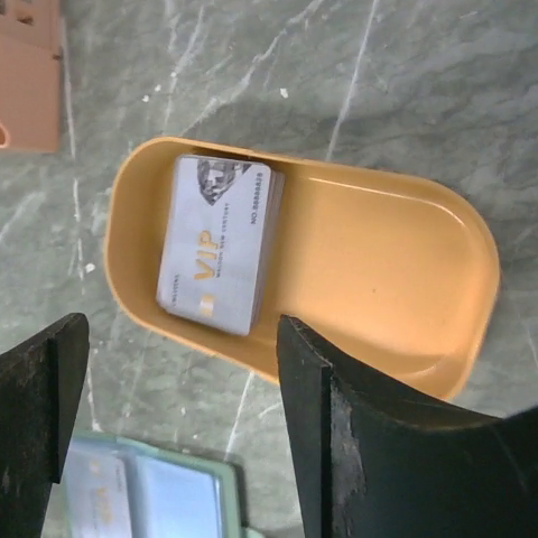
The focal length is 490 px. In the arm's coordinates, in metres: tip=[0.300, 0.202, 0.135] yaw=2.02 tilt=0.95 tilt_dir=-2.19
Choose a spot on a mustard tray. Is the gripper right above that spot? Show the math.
Mustard tray: pixel (479, 241)
Going straight down, the gripper lands at: (324, 288)
Error right in the picture ≈ 0.069 m
Error up in the picture ≈ 0.024 m
Picture right, in the arm's axes = (cos(yaw), sin(yaw)) = (cos(2.02), sin(2.02)) = (-0.434, 0.901)
Picture up, in the arm's axes = (-sin(yaw), cos(yaw)) = (-0.901, -0.434)
Move = error right × picture right + error up × picture up = 0.069 × (-0.434, 0.901) + 0.024 × (-0.901, -0.434) = (-0.052, 0.052) m
Goal = tip + move = (0.300, 0.202) + (-0.052, 0.052) = (0.248, 0.254) m
Distance to move = √((-0.052)² + 0.052²) = 0.074 m
Lined up (within 0.02 m)? 0.074 ≥ 0.02, so no
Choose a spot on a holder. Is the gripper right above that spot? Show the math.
Holder: pixel (148, 499)
Going straight down, the gripper lands at: (324, 288)
Error right in the picture ≈ -0.115 m
Error up in the picture ≈ -0.149 m
Picture right, in the arm's axes = (cos(yaw), sin(yaw)) = (cos(2.02), sin(2.02)) = (-0.434, 0.901)
Picture up, in the arm's axes = (-sin(yaw), cos(yaw)) = (-0.901, -0.434)
Move = error right × picture right + error up × picture up = -0.115 × (-0.434, 0.901) + (-0.149) × (-0.901, -0.434) = (0.184, -0.039) m
Goal = tip + move = (0.300, 0.202) + (0.184, -0.039) = (0.484, 0.163) m
Distance to move = √(0.184² + (-0.039)²) = 0.188 m
Lined up (within 0.02 m)? 0.188 ≥ 0.02, so no
